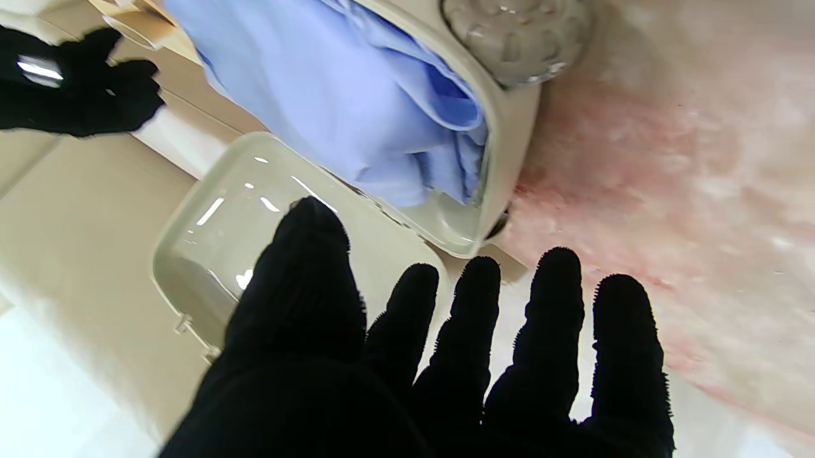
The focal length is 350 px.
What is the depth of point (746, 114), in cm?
13.8
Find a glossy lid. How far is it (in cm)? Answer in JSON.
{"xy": [219, 231], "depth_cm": 39.3}
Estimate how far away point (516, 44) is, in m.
0.124
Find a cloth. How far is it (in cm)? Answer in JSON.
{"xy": [344, 84], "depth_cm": 16.3}
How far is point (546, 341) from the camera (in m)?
0.109
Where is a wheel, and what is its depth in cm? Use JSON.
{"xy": [524, 35], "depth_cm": 12.4}
